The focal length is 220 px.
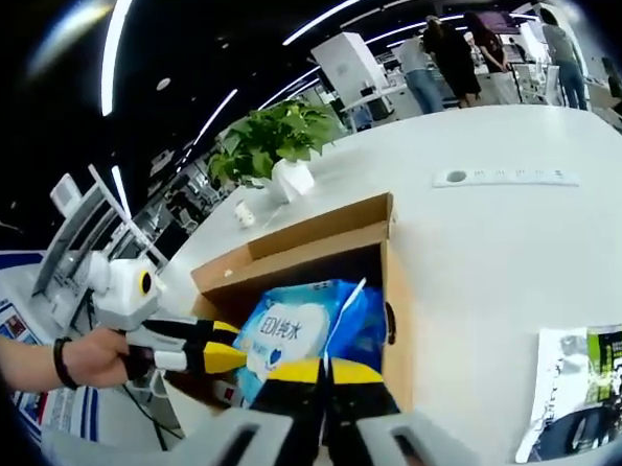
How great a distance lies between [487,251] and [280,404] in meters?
0.260

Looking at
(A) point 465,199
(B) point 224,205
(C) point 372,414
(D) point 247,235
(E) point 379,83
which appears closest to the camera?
(C) point 372,414

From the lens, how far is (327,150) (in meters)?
1.005

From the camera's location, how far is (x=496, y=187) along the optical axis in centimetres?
25.5

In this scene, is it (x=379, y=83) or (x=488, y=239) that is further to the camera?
(x=379, y=83)

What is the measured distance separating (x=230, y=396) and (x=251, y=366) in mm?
104

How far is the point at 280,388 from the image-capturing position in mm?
71

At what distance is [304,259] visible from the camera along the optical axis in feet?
0.740

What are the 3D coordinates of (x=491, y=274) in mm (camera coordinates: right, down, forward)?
(192, 39, 174)

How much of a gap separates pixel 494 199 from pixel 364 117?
423.1 cm

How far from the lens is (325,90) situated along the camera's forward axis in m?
5.125

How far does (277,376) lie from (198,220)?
16.859 ft

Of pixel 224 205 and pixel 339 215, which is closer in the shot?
pixel 339 215

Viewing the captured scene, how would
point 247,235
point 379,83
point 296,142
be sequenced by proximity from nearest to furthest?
point 296,142, point 247,235, point 379,83

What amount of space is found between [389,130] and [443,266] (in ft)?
2.456

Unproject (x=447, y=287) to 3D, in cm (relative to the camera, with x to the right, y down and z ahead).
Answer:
(14.7, 5.6, 19.9)

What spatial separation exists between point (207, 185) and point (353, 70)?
4.786 metres

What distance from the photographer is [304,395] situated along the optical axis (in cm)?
6.7

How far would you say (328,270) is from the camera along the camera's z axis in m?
0.211

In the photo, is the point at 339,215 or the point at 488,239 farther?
the point at 339,215

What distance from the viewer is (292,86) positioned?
5187 millimetres

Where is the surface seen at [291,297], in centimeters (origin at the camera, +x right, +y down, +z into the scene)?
(-1.7, 5.3, 17.8)

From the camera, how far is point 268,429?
1.77 inches
